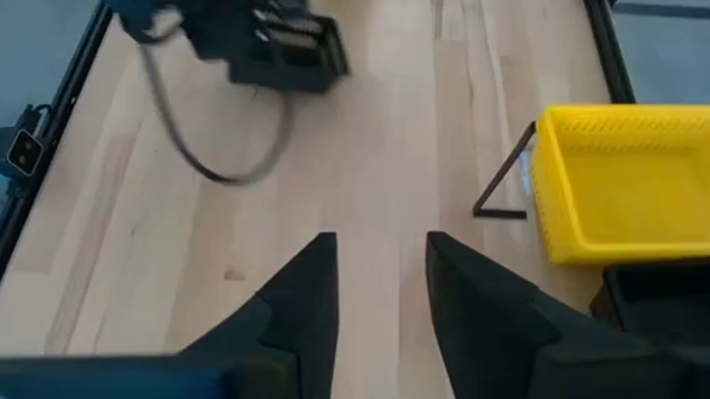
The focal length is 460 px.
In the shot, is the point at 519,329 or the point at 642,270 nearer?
the point at 519,329

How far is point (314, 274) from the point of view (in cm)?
8.1

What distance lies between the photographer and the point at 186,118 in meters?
0.58

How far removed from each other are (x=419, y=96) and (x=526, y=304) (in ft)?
1.89

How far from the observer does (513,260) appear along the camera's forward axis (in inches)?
20.93

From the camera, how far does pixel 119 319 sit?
18.61 inches

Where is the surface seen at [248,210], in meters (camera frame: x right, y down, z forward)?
(-0.124, 0.012, 0.534)

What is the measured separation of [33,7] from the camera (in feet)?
5.66

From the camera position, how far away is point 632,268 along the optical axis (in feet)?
1.05

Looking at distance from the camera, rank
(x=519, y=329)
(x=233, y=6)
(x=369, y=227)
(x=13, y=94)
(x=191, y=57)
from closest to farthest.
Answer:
(x=519, y=329) < (x=233, y=6) < (x=369, y=227) < (x=191, y=57) < (x=13, y=94)

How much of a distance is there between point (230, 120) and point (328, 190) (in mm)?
161

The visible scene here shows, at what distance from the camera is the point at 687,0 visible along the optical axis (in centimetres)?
193.5

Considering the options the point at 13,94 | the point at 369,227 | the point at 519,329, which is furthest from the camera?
the point at 13,94

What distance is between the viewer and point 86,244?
50.4cm

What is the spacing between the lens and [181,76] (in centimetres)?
61.0

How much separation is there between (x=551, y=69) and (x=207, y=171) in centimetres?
49.4

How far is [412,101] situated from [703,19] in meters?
1.95

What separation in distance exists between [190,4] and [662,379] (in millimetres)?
429

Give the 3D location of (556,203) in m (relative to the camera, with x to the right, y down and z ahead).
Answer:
(0.149, 0.002, 0.348)

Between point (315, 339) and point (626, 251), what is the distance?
303 mm

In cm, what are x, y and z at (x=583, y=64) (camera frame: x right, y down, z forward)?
(33.0, -19.5, 66.7)

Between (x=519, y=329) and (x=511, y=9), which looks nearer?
(x=519, y=329)

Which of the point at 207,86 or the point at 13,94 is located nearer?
the point at 207,86
